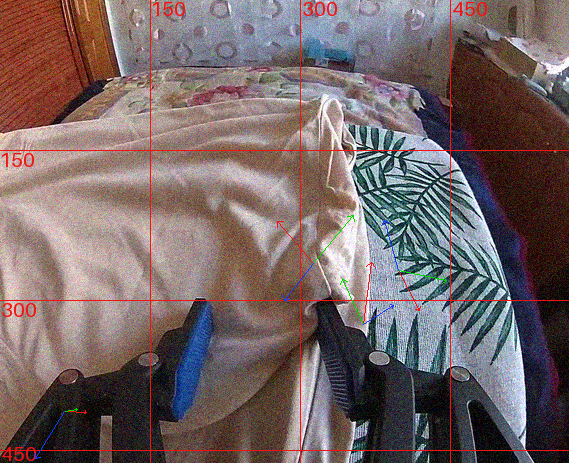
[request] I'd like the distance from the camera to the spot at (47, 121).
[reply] Approx. 74.3cm.
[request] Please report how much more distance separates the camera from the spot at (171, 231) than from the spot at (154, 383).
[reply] Approx. 9.9cm.
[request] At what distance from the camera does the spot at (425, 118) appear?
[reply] Approx. 98.3cm.
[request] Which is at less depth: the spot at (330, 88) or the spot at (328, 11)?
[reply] The spot at (330, 88).
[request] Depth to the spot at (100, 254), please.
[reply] Approx. 15.5cm.
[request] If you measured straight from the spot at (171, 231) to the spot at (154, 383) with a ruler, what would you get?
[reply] Approx. 11.3cm.
